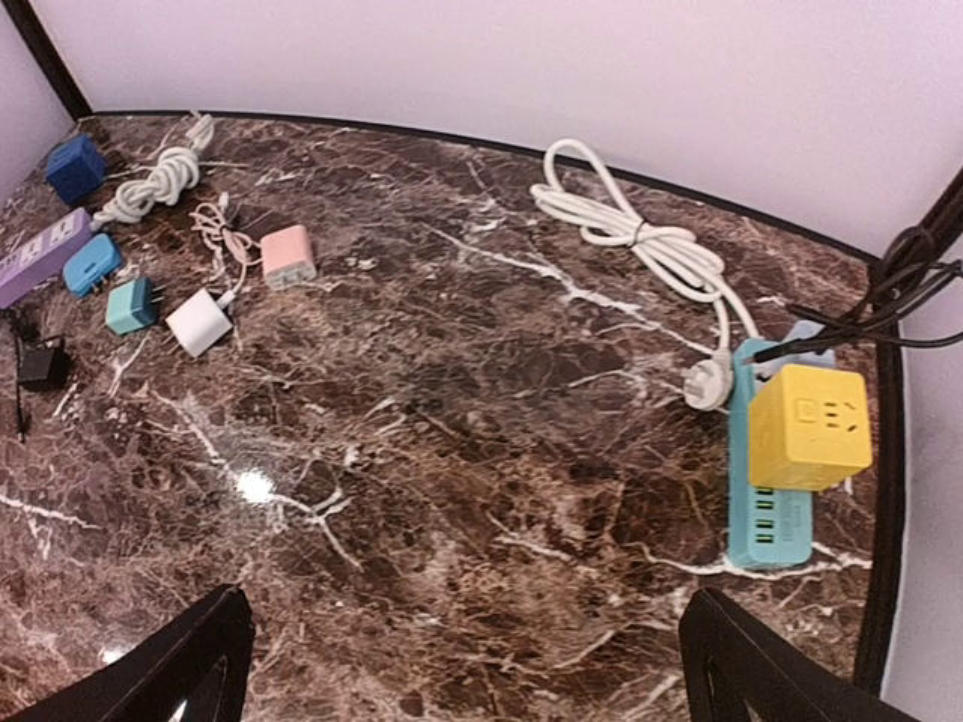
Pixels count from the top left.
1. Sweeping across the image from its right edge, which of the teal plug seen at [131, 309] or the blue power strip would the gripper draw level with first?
The blue power strip
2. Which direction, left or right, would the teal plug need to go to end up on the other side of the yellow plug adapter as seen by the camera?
Right
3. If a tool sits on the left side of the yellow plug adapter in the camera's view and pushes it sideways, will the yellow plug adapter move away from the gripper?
Yes
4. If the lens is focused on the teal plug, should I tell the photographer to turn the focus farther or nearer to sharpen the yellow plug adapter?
Nearer
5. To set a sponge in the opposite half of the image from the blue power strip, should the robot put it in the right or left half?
Left
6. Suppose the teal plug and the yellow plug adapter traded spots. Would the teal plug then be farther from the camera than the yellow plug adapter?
No
